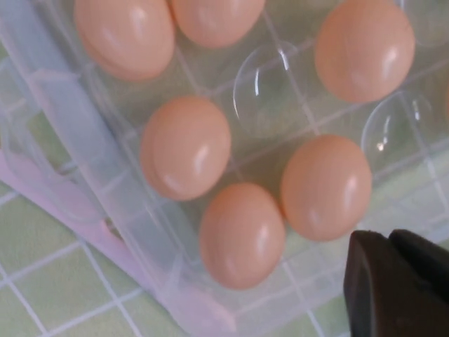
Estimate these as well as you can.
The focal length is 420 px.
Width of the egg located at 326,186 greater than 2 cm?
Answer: yes
